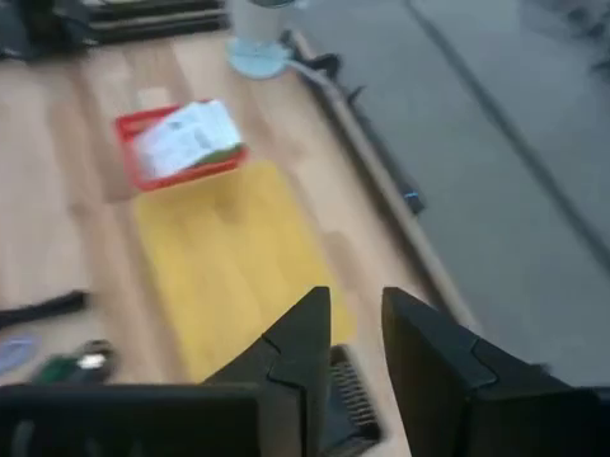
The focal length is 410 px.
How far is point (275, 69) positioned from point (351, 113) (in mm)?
153

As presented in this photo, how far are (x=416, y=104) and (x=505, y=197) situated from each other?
610 mm

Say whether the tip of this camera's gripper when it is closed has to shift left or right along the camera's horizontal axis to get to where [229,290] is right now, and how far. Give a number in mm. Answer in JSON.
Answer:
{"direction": "left", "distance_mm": 110}

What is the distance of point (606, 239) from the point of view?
5.958 feet

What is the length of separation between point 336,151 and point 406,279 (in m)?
0.23

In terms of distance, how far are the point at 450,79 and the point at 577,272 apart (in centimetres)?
112.4

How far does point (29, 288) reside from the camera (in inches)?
19.31

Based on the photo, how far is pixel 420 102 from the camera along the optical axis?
2007 mm

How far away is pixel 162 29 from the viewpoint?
2.301 ft

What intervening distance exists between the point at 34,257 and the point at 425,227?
1.43m

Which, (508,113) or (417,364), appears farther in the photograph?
(508,113)

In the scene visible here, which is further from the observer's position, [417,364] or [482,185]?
[482,185]

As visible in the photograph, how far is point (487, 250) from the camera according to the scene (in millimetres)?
1676

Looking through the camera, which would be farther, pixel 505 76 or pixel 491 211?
pixel 505 76

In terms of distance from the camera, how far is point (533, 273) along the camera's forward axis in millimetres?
1662

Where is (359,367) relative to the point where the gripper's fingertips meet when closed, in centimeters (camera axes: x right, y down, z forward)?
(4.8, 13.9, 35.8)

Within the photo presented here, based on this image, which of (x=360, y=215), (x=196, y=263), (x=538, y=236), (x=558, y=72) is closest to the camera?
(x=196, y=263)

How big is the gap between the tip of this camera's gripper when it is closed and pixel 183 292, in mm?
449

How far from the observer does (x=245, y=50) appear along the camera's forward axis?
703 mm

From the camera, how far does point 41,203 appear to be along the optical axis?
1.767ft

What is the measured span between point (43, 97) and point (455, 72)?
6.676 feet

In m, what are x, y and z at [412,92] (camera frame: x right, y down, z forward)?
(0.535, -0.678, 2.031)

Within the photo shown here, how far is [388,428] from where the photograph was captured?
44.3 cm

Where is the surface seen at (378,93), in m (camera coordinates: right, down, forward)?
(0.355, -0.655, 1.985)

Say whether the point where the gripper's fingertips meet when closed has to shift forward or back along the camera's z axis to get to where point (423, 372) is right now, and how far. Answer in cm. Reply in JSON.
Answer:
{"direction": "back", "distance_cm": 3.3}

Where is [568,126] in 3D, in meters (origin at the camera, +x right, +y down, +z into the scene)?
(1.392, -0.540, 2.118)

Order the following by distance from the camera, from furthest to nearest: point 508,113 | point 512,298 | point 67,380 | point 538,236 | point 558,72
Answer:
1. point 558,72
2. point 508,113
3. point 538,236
4. point 512,298
5. point 67,380
